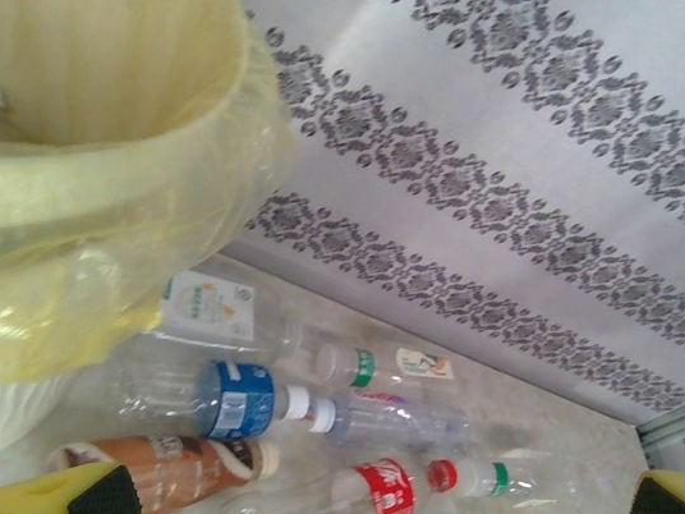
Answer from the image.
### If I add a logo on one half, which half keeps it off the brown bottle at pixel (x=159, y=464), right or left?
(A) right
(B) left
(A) right

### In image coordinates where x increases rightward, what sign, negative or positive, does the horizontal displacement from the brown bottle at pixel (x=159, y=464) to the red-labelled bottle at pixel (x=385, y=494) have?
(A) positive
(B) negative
(A) positive

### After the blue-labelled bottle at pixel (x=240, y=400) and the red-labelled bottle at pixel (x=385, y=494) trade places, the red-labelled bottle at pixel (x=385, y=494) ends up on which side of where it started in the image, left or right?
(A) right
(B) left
(B) left

